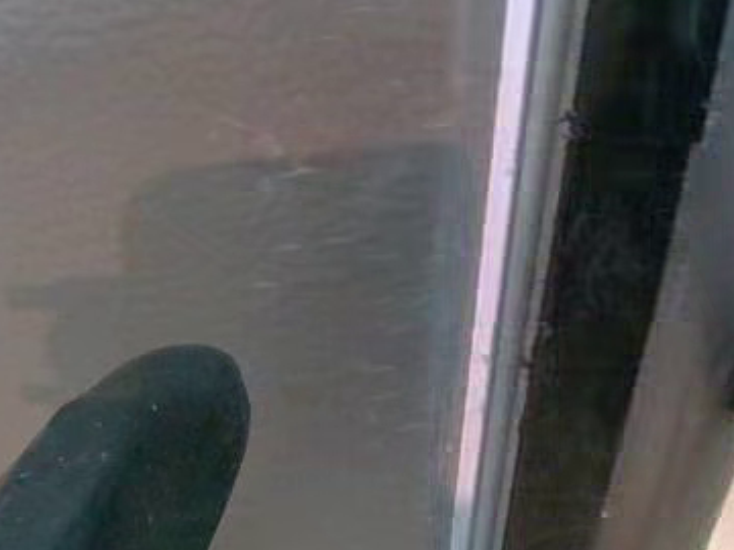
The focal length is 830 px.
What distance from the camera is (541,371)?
105 mm

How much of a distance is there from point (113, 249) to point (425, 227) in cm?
5.8

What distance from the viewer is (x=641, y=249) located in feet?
0.296

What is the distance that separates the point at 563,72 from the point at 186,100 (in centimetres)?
5.5

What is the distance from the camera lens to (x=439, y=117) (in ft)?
0.336

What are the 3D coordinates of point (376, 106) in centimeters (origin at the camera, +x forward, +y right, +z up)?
(10.4, 0.1, 2.1)

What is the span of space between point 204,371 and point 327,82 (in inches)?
1.52

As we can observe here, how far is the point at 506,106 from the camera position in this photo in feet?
0.301

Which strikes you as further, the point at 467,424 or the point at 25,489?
the point at 467,424

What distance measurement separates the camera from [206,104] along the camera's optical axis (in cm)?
11.6

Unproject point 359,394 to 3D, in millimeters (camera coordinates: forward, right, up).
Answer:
(132, -1, -19)

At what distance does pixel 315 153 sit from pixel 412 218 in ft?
0.051

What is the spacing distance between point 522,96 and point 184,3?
4.7cm

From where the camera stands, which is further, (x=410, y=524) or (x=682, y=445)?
(x=410, y=524)

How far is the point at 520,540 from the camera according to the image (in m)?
0.123

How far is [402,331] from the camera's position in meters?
0.123

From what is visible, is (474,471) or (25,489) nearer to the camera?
(25,489)

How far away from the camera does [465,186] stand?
0.353 ft

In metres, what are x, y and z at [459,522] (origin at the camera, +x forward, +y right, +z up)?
(0.129, 0.015, -0.039)

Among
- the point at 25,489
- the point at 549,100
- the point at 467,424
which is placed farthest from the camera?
the point at 467,424

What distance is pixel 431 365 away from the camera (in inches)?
4.97

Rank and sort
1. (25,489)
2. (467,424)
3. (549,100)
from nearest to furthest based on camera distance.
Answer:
(25,489)
(549,100)
(467,424)

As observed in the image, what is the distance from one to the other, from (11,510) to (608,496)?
0.076 metres
